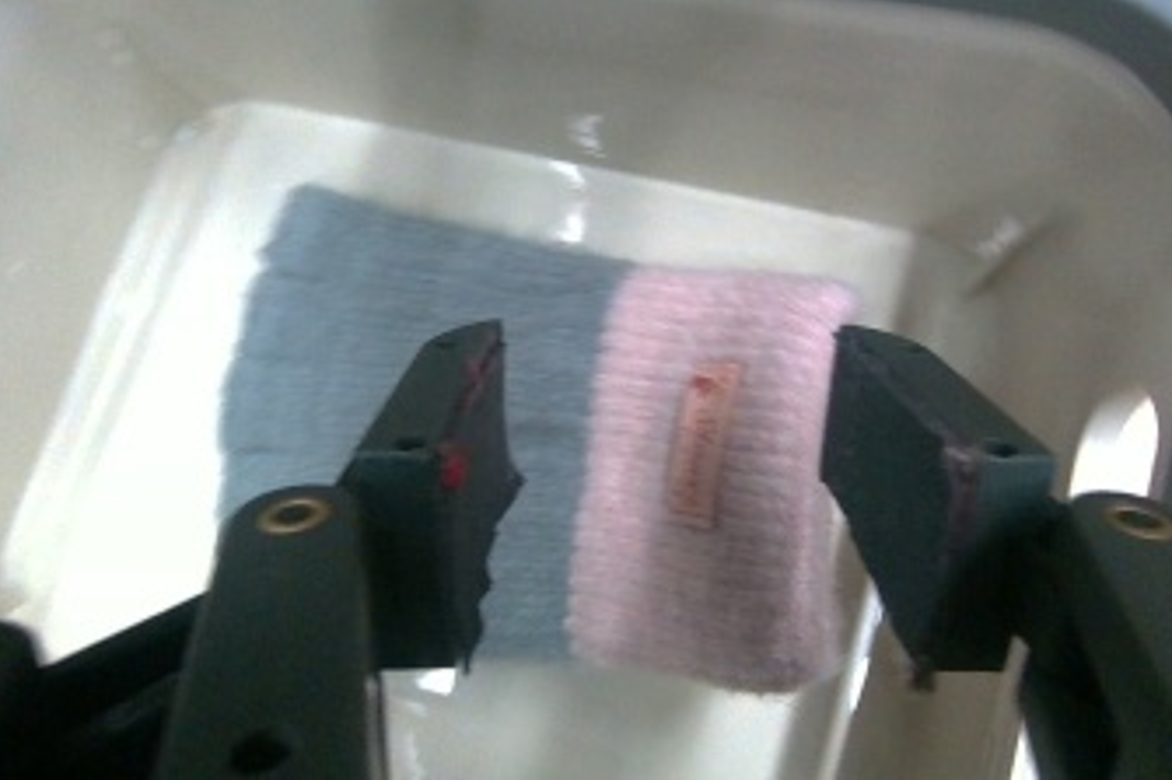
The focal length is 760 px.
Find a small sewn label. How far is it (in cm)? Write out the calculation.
Location: (704, 424)
Opposite edges: (687, 521), (715, 366)
Size in pixels = sqrt((715 - 687)^2 + (521 - 366)^2) = 158 px
Physical size ≈ 3.1 cm
Distance = focal length * physical size / size in pixels = 760 * 3.1 / 158 = 14.9 cm
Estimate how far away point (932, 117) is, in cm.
14.8
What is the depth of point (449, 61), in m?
0.184
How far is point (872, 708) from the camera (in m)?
0.164
